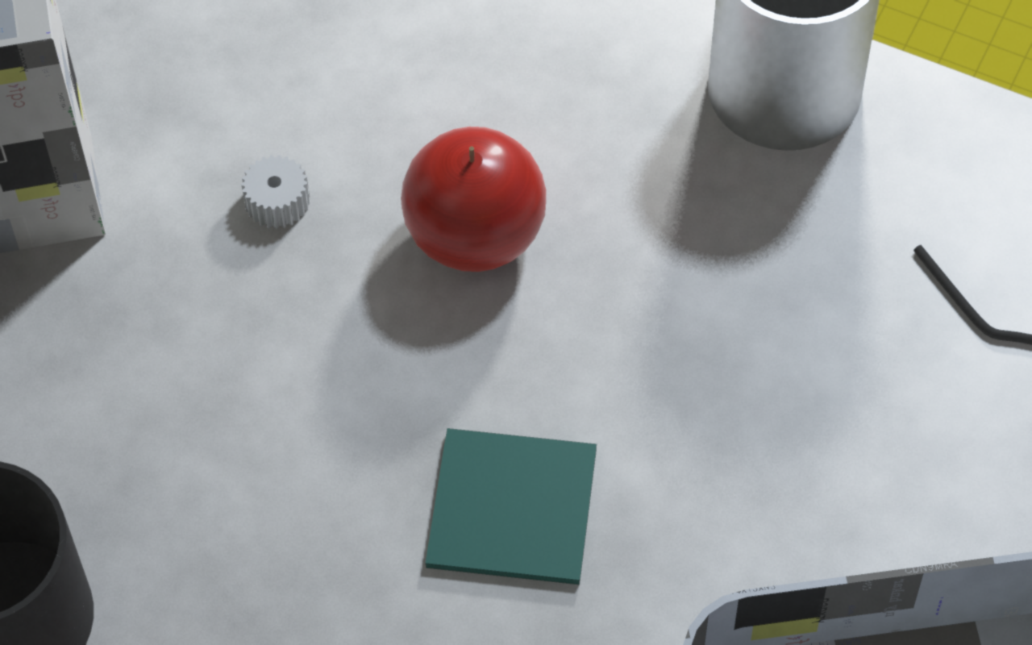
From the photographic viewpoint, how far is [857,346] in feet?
4.194

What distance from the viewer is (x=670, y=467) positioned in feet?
4.078

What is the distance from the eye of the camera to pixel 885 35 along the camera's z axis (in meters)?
2.287

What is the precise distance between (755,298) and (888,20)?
1.059m

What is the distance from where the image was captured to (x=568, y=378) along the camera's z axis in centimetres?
127.0

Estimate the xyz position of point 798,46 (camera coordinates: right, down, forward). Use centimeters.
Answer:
(14.2, -13.9, 126.6)

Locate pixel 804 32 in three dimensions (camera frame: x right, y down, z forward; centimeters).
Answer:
(14.4, -14.4, 125.7)

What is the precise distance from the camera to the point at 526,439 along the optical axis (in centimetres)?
124.6

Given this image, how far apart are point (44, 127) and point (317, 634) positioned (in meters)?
0.280

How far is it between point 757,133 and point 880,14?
100.3cm

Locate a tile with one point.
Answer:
(512,506)

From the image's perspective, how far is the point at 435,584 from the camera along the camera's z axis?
121.1 cm

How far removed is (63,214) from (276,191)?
0.360 feet

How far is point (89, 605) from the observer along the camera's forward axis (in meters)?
1.193

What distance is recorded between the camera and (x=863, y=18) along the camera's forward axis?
126.8 cm

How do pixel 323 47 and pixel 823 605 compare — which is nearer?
pixel 823 605

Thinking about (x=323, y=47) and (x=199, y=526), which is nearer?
(x=199, y=526)

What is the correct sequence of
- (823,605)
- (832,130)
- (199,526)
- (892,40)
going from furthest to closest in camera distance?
1. (892,40)
2. (832,130)
3. (199,526)
4. (823,605)
